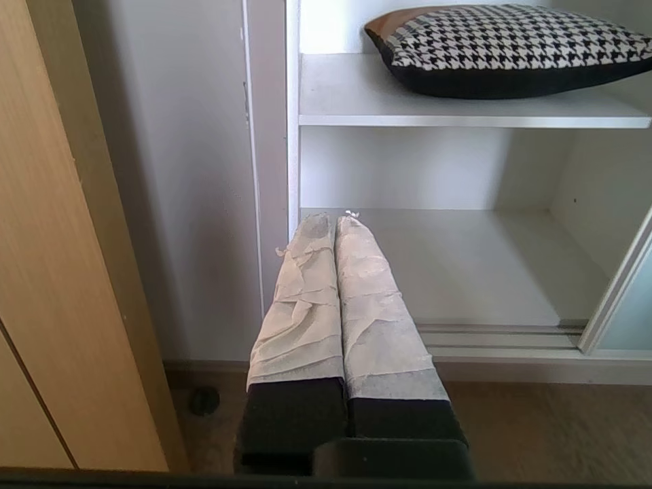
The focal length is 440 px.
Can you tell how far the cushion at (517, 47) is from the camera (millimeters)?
727 mm
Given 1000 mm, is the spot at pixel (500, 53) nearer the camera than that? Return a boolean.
true
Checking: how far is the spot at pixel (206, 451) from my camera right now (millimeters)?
805 mm
